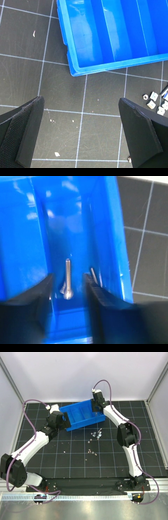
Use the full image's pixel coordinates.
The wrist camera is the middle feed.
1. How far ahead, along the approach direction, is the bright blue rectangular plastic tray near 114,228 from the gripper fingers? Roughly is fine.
about 39 mm
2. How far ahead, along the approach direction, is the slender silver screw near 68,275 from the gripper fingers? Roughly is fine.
about 36 mm
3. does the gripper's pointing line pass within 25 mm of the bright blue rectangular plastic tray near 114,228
no
